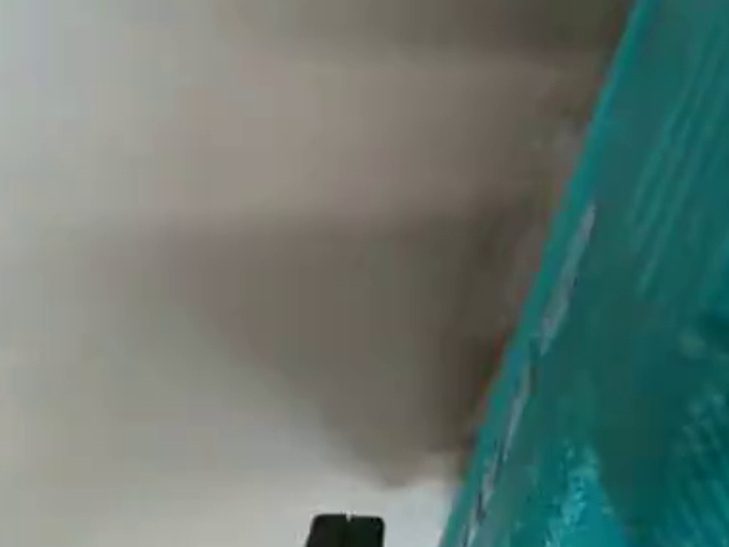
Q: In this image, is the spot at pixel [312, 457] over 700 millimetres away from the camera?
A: No
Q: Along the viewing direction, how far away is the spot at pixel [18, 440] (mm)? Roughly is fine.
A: Approximately 322 millimetres
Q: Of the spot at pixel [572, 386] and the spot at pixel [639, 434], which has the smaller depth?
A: The spot at pixel [639, 434]
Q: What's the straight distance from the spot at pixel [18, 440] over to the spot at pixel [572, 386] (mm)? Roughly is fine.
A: Approximately 242 millimetres
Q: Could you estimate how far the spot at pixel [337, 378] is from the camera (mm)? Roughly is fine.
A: Approximately 351 millimetres
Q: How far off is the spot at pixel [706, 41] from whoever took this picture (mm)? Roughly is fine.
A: Approximately 135 millimetres
